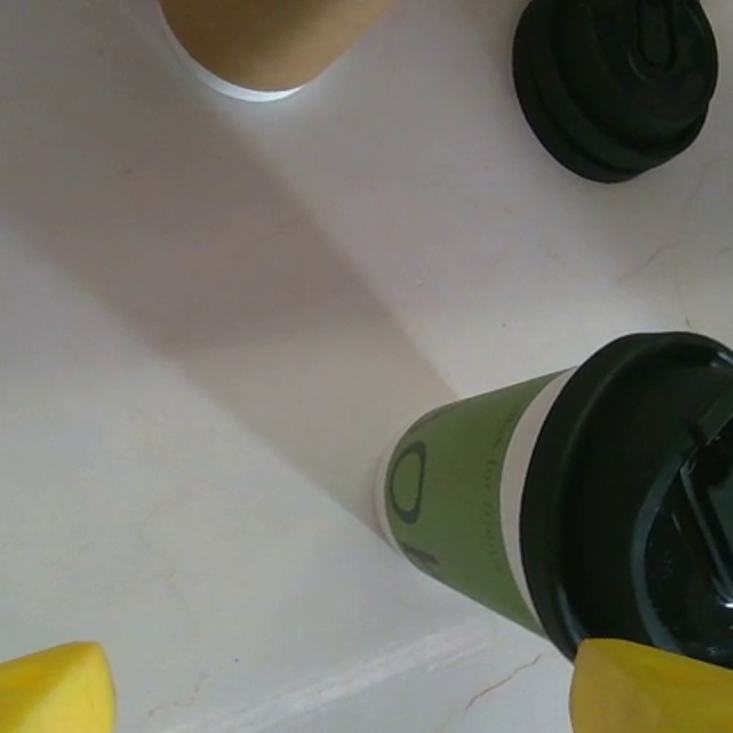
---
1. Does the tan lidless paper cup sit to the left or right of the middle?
Left.
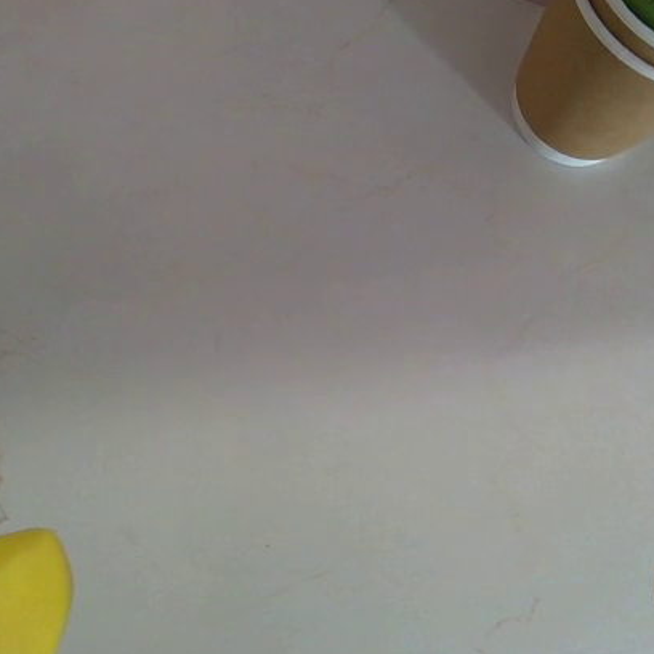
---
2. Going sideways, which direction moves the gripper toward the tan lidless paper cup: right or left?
Right.
